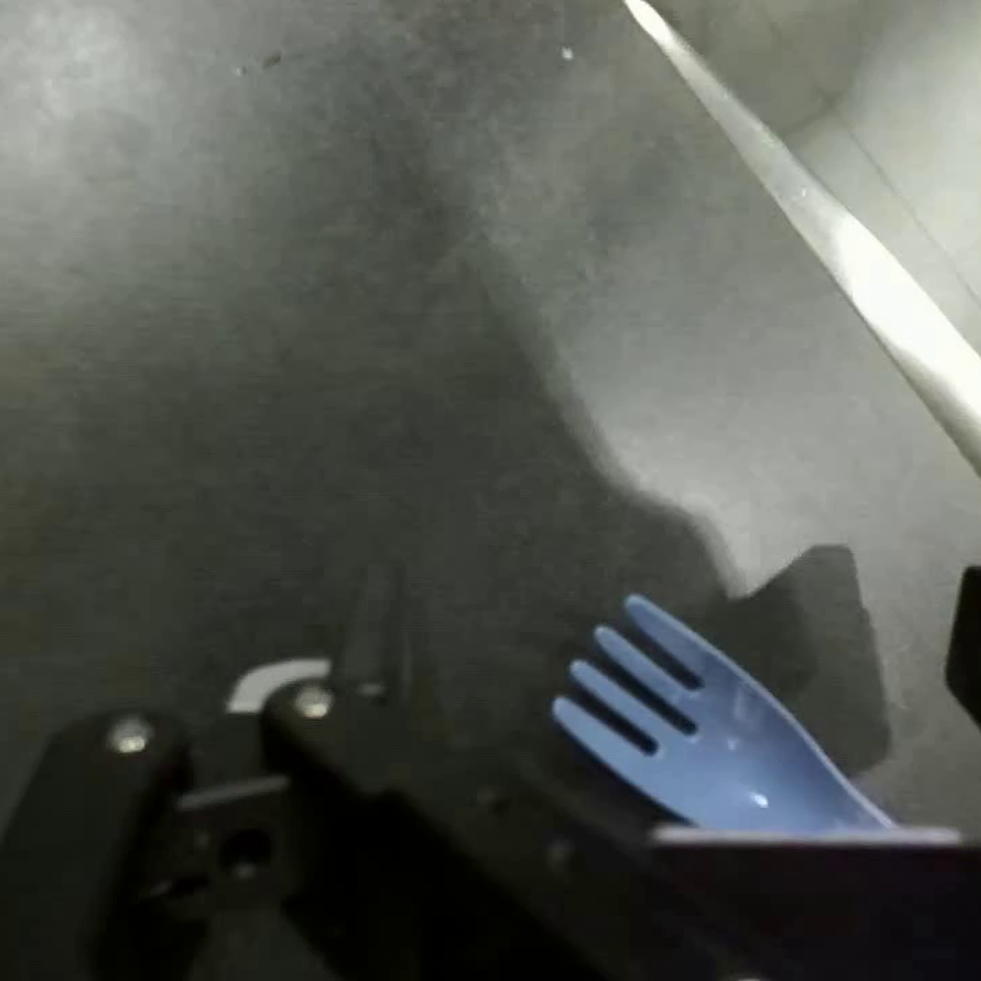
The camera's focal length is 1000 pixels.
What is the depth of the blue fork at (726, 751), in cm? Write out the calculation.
Actual size ~ 2.6 cm
Opposite edges: (678, 814), (771, 696)
Size in pixels = sqrt((771 - 678)**2 + (814 - 696)**2) = 150 px
Depth = focal length * actual size / size in pixels = 1000 * 2.6 / 150 = 17.3 cm
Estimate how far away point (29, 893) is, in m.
0.084
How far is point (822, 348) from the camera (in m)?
0.184
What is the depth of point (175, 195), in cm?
16.4
